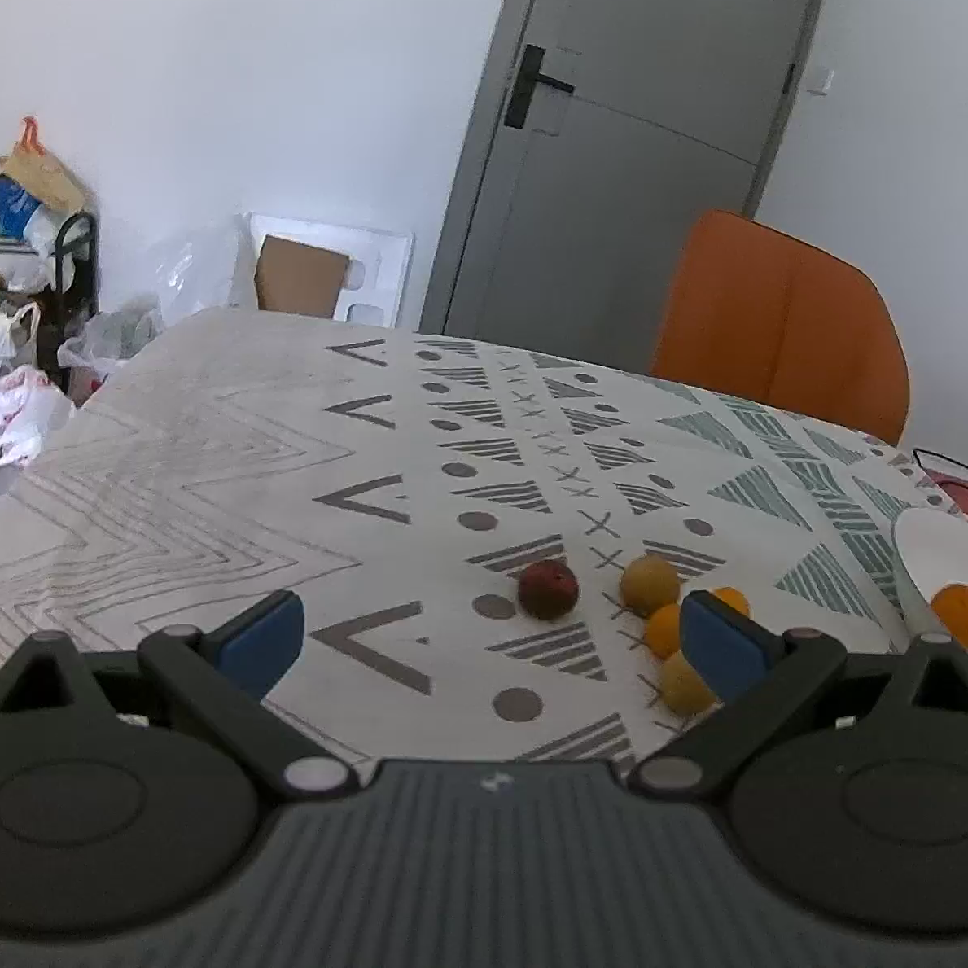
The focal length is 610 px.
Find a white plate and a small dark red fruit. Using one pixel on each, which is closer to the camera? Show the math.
White plate: at (937, 547), depth ≈ 34.8 cm
Small dark red fruit: at (548, 587), depth ≈ 24.2 cm
Depths: 24.2 < 34.8
Answer: small dark red fruit
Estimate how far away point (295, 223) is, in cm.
148.0
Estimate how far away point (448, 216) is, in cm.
154.3
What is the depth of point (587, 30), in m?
1.299
